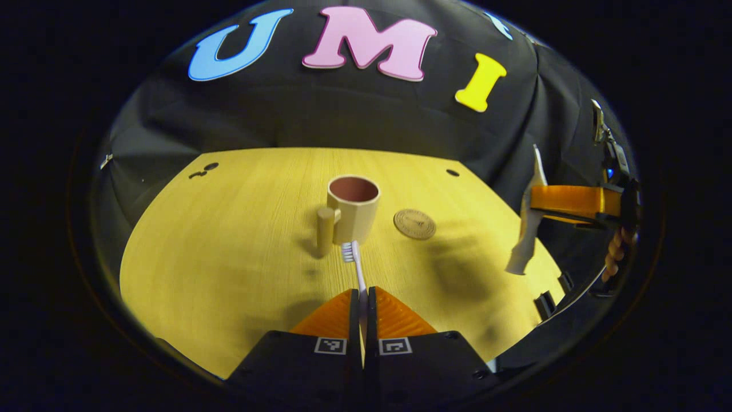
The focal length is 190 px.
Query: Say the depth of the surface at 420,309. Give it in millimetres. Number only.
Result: 213
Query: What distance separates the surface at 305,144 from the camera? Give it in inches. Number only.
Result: 21.6
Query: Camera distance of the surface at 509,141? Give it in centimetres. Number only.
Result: 62.2
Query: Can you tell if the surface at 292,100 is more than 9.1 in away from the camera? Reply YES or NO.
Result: YES
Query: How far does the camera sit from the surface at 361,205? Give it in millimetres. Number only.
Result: 234
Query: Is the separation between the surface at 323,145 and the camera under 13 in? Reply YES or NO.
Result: NO
